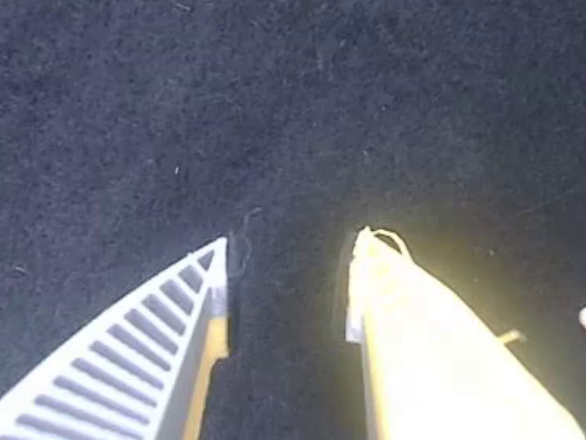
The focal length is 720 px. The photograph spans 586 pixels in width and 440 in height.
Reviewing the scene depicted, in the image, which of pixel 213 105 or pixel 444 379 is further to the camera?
pixel 213 105

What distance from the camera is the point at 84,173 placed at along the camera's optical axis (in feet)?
0.505

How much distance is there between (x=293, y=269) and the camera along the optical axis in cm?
15.8

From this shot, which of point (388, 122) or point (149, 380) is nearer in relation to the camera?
point (149, 380)

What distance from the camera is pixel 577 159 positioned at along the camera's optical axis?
165 millimetres

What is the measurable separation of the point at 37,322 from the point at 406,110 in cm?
9.1

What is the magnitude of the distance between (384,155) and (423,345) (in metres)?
0.065

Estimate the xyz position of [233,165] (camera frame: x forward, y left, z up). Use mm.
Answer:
(157, 13, 12)

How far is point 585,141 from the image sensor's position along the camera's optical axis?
6.52 inches

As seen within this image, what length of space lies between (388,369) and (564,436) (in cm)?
2.3

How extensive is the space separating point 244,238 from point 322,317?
0.079 feet

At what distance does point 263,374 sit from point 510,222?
0.065m

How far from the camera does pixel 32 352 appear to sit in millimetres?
153

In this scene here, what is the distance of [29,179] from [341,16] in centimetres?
7.6

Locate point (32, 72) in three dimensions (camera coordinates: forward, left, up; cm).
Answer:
(15.3, 5.5, 3.2)

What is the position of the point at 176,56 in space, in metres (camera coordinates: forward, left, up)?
(0.155, 0.025, 0.036)

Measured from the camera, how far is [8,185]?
6.01 inches

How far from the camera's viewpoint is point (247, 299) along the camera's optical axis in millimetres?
157

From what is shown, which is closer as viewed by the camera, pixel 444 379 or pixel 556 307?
pixel 444 379

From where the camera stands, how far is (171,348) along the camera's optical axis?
107 millimetres

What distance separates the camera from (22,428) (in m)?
0.090
